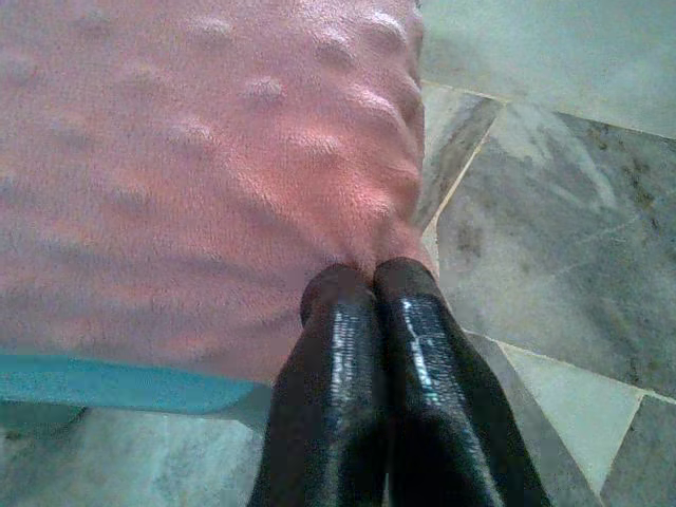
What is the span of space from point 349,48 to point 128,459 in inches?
18.10

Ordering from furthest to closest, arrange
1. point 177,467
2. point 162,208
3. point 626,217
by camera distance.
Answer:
point 626,217 > point 177,467 > point 162,208

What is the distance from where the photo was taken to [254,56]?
4.39 inches

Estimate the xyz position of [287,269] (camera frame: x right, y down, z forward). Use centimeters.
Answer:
(-1.2, 0.5, 10.2)

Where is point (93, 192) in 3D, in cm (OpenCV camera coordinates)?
(-6.0, -1.4, 10.3)

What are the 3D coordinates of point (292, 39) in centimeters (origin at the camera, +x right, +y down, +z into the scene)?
(-1.3, -5.5, 11.2)

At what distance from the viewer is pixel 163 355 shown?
109 mm

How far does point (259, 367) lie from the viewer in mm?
106

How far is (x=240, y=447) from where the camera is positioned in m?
0.432

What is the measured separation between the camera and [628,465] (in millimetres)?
415

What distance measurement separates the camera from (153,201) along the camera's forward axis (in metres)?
0.102

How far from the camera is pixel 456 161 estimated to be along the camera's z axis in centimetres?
56.0

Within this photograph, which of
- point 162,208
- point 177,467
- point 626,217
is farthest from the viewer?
point 626,217

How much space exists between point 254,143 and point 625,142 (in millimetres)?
614

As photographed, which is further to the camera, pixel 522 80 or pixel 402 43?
pixel 522 80

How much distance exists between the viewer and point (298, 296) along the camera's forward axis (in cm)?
10.2

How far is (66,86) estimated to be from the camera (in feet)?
0.357

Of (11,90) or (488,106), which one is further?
(488,106)

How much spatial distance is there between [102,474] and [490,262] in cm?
46.6

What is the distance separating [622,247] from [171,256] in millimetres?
552

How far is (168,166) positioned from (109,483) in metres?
0.439

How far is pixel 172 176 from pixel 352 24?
63mm

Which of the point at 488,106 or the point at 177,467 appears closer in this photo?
the point at 177,467
